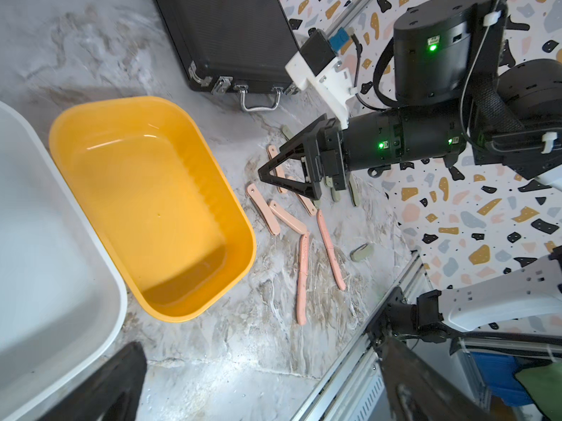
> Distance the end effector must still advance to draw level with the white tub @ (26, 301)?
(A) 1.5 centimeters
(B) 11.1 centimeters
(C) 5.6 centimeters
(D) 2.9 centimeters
B
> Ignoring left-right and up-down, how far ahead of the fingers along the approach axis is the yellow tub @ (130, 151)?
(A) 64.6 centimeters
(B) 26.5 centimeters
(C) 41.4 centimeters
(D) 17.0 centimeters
B
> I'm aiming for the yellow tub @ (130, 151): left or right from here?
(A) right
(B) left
B
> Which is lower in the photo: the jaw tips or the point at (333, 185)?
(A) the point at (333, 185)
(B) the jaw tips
B
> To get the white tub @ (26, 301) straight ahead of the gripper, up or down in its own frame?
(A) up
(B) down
B
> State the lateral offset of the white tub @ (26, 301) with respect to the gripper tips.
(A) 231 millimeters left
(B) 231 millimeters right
A
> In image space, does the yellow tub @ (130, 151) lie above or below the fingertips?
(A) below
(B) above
B
